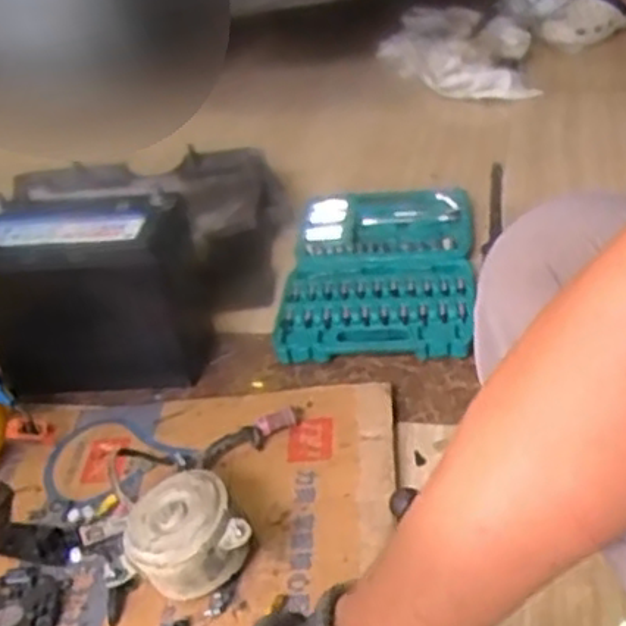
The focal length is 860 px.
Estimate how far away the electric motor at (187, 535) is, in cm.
77.0
